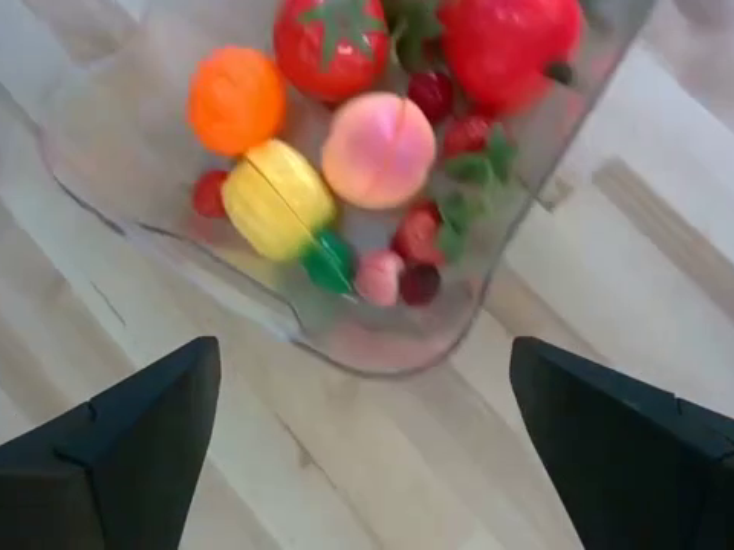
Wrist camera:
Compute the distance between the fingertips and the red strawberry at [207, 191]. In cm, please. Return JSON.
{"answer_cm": 17.3}

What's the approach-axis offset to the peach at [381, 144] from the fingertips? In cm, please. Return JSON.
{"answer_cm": 12.9}

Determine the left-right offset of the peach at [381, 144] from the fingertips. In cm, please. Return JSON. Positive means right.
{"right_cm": 1.1}

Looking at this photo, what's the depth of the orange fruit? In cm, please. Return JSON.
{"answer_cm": 22.8}

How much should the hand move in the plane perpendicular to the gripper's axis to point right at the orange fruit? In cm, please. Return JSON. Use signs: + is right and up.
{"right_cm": -5.4, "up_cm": 5.0}

